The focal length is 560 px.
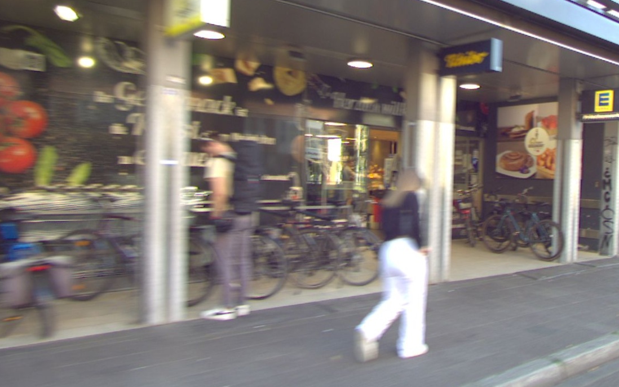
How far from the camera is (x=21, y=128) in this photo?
713 cm

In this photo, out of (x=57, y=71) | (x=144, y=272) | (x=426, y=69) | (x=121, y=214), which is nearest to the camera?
(x=144, y=272)

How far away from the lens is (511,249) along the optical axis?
33.5 feet

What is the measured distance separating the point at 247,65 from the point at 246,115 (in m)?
0.75

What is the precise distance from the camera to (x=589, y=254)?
9765mm

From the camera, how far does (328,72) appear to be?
9.65 metres

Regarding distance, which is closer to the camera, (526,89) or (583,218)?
(583,218)

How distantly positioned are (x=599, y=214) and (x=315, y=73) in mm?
5891

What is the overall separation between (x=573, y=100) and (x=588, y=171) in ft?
6.61

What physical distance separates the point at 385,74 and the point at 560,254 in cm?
422

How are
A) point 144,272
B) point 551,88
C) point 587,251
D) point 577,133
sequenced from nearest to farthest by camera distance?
point 144,272 → point 577,133 → point 587,251 → point 551,88

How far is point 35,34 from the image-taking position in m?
7.17

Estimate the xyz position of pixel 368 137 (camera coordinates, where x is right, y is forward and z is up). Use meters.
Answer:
(1.13, 10.40, 1.01)

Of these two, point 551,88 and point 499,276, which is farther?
point 551,88

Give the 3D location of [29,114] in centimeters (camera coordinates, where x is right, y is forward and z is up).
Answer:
(-341, 720, 93)

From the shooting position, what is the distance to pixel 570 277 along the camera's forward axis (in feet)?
25.5

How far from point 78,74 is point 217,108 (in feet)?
6.35

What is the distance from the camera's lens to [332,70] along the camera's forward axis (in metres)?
9.51

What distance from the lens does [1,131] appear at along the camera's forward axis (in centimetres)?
703

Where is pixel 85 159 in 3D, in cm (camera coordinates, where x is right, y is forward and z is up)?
(-288, 754, 42)

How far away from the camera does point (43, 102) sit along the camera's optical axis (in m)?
7.24

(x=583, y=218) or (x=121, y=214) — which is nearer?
(x=121, y=214)

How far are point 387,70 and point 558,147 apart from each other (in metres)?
3.14
